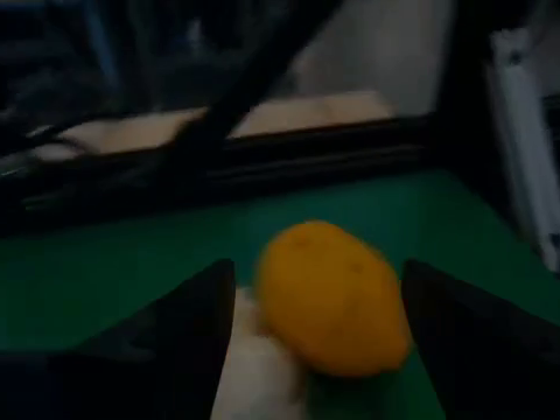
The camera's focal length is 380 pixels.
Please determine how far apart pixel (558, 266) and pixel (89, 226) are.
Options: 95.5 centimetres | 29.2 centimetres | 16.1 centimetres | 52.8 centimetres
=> 29.2 centimetres
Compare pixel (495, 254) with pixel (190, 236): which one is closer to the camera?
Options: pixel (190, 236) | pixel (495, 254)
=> pixel (495, 254)
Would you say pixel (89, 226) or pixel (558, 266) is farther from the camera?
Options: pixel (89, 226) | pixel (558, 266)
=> pixel (89, 226)
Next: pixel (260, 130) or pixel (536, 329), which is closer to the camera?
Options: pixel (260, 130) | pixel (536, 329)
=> pixel (536, 329)
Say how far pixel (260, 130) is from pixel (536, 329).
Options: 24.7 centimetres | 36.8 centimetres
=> 24.7 centimetres
